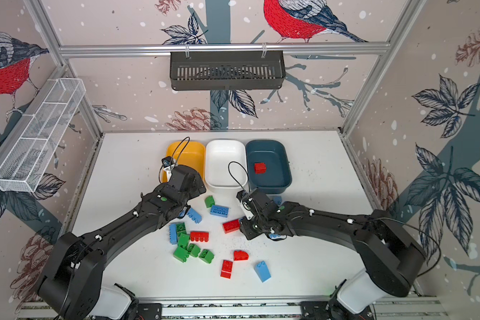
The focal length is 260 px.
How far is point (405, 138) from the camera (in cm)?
88.2
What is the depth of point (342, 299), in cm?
63.3
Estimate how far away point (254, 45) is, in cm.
95.2
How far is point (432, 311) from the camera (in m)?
0.767
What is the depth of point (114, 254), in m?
0.484
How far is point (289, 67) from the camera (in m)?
1.032
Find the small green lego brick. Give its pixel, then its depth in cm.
(209, 201), 97.3 cm
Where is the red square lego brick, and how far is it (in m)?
(260, 167), 1.063 m
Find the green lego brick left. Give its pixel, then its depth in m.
(181, 254), 0.849 m
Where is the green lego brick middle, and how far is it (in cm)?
(193, 250), 85.2 cm
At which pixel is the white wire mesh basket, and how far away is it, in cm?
(35, 151), 75.3 cm
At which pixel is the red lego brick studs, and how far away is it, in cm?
(195, 235), 87.8 cm
